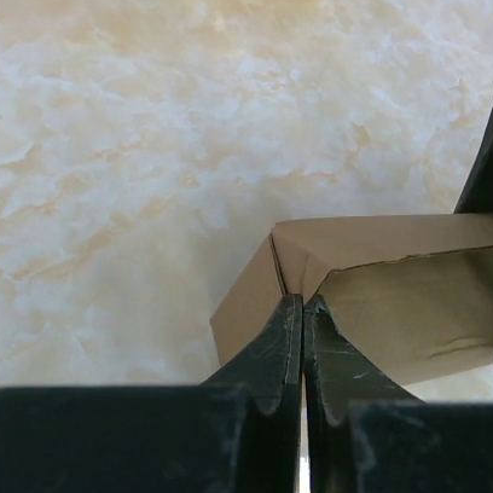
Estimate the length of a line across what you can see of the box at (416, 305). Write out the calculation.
Actual size ≈ 6.7 cm
Endpoints: (414, 217), (418, 381)
Apparent size = √((418 − 414)² + (381 − 217)²) = 164 px
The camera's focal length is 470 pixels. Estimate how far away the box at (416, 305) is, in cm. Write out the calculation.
Depth = focal length × actual size ÷ apparent size = 470 × 6.7 ÷ 164 = 19.2 cm
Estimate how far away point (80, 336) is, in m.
0.210
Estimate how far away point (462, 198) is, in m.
0.215
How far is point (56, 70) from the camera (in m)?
0.269
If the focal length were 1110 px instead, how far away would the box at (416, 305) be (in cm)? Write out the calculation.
Depth = focal length × actual size ÷ apparent size = 1110 × 6.7 ÷ 164 = 45.3 cm
